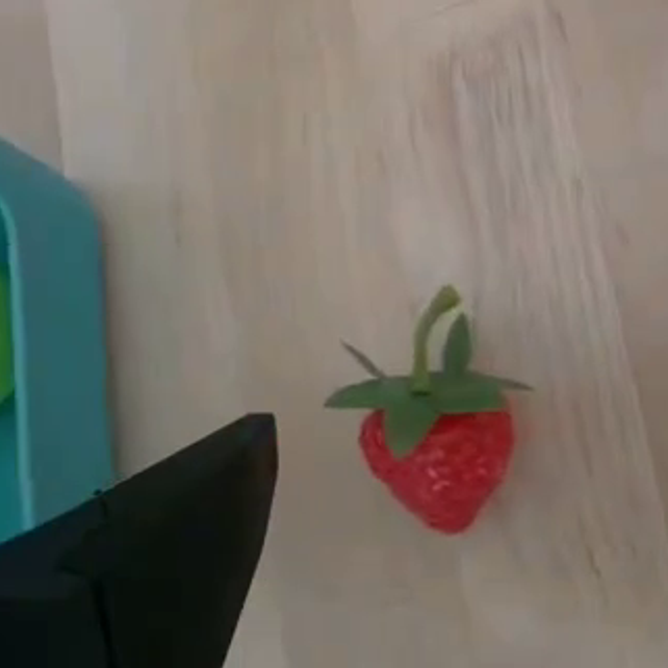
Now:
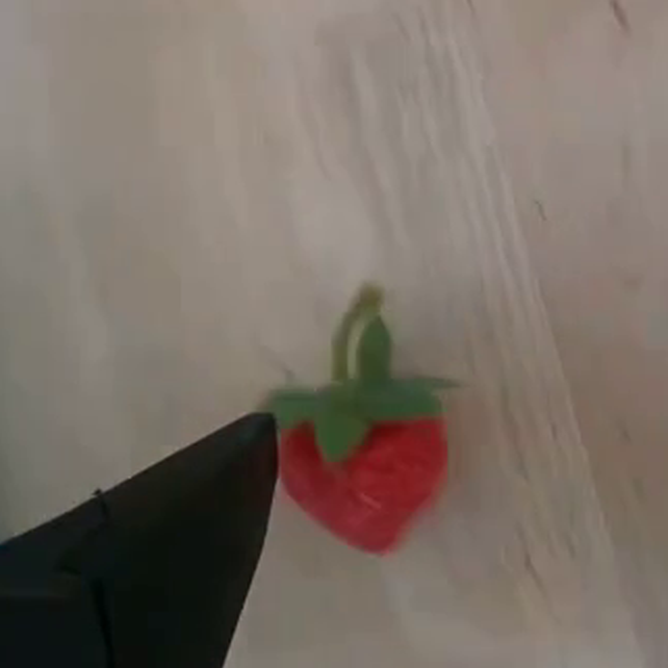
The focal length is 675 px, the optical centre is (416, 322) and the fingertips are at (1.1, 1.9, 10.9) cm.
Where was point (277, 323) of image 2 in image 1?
[372, 322]
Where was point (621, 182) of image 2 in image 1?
out of view
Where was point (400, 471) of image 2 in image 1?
[469, 460]
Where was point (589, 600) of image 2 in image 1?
[646, 597]
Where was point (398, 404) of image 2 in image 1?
[467, 399]
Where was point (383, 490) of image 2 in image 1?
[454, 476]
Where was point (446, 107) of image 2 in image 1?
[538, 133]
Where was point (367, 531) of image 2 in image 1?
[439, 513]
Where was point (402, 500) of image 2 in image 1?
[472, 487]
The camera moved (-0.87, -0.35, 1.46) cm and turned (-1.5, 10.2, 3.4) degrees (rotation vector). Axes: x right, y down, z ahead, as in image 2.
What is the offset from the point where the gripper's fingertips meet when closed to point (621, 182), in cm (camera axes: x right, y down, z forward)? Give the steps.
In image 1: out of view, so can't triangulate
Estimated depth ≈ 13.6 cm
Right of the camera = (x - centre x) · depth / focal length = (621 - 416) · 13.6 / 675 = 4.1 cm
Down from the camera = (y - centre y) · depth / focal length = (182 - 322) · 13.6 / 675 = -2.8 cm
From the fingertips = (right, down, depth) - fingertips = (4.1, -2.8, 13.6) - (1.1, 1.9, 10.9) = (3.0, -4.7, 2.7) cm
Is that point where the fingertips would close? no
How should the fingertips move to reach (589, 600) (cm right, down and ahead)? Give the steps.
In image 1: (646, 597)
Lens distortion: small
With the camera's turn undone = (646, 597) rotated by (1.5, -10.2, -3.4) degrees = (531, 555)
Parallax in x = 531 - 589 = -58 px
Pixels from centre = 531 - 416 = 115 px
Depth = (focal length · move right - pixels from centre · move ahead) / parallax = (675 · (-0.87) - 115 · 1.46) / (-58) = (-587.25 - 167.9) / (-58) = -755.15 / (-58) = 13.0 cm
Right of the camera = (x - centre x) · depth / focal length = (589 - 416) · 13.0 / 675 = 3.3 cm
Down from the camera = (y - centre y) · depth / focal length = (600 - 322) · 13.0 / 675 = 5.4 cm
From the fingertips = (right, down, depth) - fingertips = (3.3, 5.4, 13.0) - (1.1, 1.9, 10.9) = (2.2, 3.5, 2.1) cm
Is that point where the fingertips would close? no
